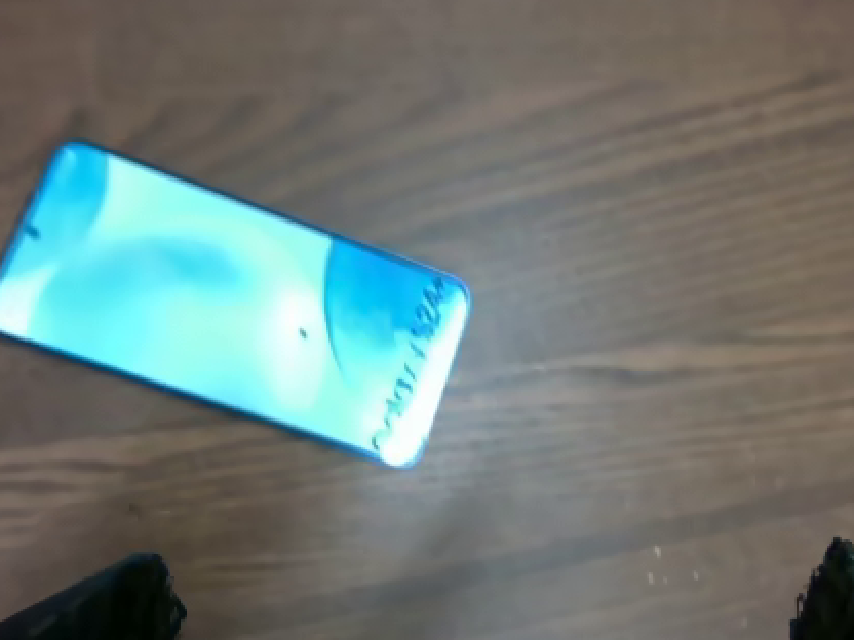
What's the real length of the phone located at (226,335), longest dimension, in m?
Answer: I'd say 0.158m.
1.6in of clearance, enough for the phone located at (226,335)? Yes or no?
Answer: No
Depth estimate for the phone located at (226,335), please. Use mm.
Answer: 239mm or so.
